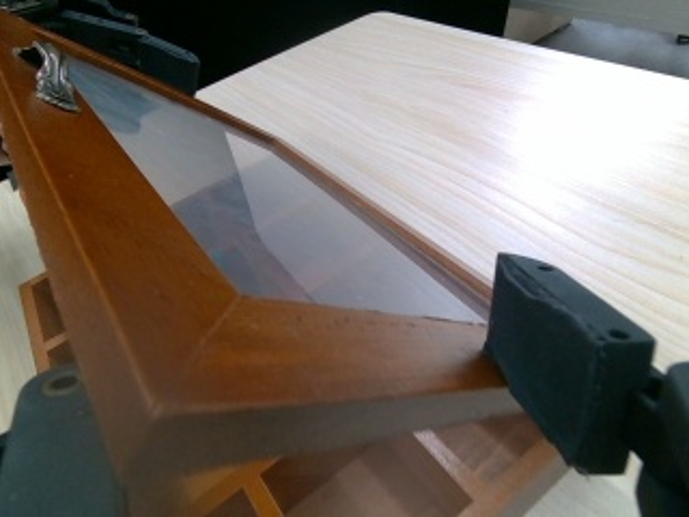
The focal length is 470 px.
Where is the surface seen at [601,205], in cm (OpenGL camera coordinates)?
(17.8, 3.7, -33.4)

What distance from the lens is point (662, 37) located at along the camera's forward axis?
192.1cm

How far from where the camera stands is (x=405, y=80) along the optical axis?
51.4cm

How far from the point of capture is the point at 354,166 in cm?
40.9

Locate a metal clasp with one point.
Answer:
(57,74)

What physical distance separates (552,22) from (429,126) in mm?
1910

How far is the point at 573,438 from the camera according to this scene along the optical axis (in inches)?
2.96

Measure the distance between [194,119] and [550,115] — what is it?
31.5cm

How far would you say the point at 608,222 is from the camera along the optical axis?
1.053 ft

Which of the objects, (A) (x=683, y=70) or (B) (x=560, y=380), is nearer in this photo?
(B) (x=560, y=380)

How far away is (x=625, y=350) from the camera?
7.0 cm

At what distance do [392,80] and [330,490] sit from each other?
437 mm

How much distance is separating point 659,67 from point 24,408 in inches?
86.81

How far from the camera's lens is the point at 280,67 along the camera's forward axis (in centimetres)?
59.3

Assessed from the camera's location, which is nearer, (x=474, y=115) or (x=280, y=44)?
(x=474, y=115)

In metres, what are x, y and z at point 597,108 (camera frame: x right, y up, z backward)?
(0.221, 0.131, -0.421)

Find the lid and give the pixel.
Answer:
(186, 268)

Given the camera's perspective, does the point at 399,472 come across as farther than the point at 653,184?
No

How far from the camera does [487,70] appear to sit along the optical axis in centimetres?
50.4
